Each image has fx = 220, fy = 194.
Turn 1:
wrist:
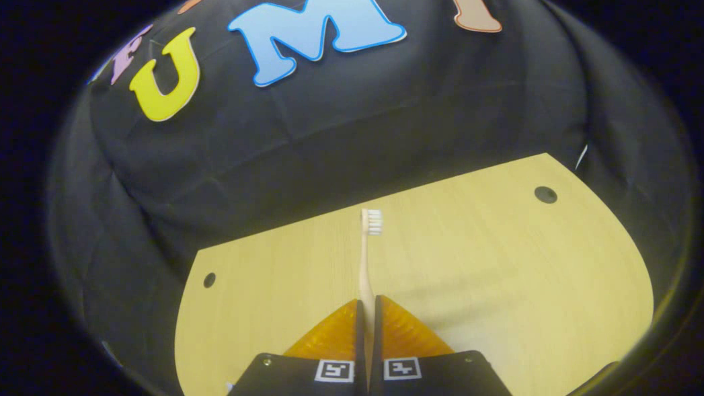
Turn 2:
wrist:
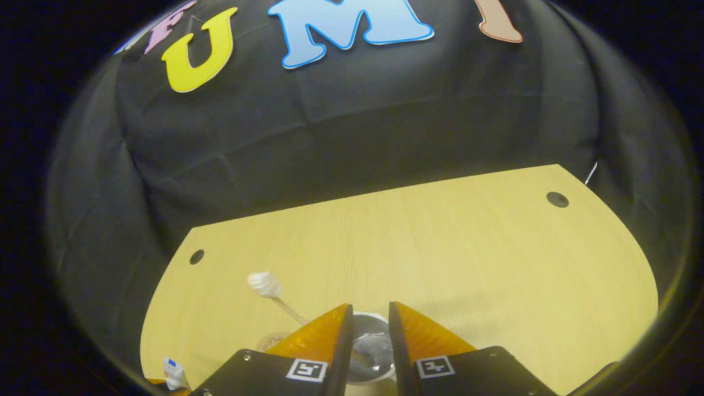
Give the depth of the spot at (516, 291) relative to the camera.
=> 205 millimeters.
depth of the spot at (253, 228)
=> 478 millimeters.
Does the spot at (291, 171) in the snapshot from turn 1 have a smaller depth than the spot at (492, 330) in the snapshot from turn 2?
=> No.
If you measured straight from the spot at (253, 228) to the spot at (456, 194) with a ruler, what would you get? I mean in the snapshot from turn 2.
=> 474 millimeters.
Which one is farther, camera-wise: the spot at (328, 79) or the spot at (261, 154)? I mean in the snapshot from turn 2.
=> The spot at (261, 154).
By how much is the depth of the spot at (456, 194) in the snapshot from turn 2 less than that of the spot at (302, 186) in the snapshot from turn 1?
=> 143 millimeters.
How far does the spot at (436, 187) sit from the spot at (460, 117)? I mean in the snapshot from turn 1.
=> 215 millimeters.
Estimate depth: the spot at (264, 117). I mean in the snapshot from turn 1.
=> 447 millimeters.
